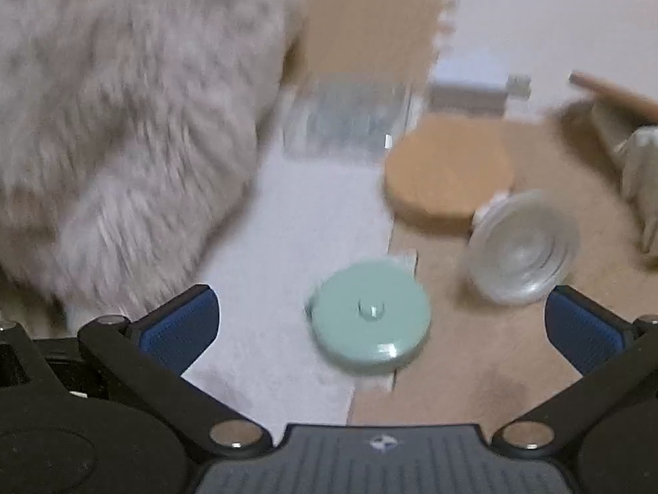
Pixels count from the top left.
Query: Suppose you stand behind the camera facing the same way. Which shoulder, left or right, is the round wooden disc farther from?
Result: left
Query: If the gripper ignored the item closer to the image's bottom edge, which of the mint round lid or the round wooden disc would it pick?
Result: the round wooden disc
Query: Of right or left, which half of the picture lacks the round wooden disc?
Result: left
